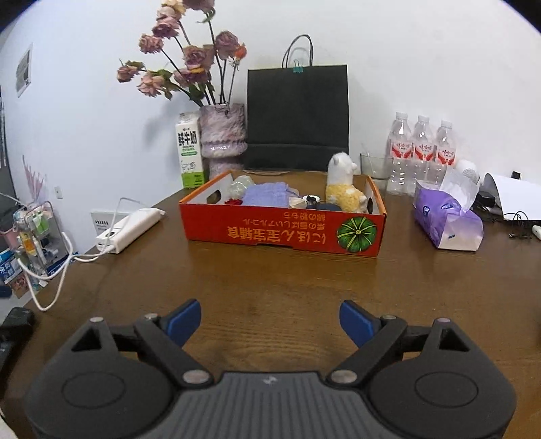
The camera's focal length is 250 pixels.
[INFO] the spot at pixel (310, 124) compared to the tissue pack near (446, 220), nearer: The tissue pack near (446, 220).
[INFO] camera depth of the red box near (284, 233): 14.5 inches.
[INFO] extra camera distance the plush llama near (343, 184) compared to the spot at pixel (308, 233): 4.3 inches.
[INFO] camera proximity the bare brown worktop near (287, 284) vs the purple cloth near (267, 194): The bare brown worktop.
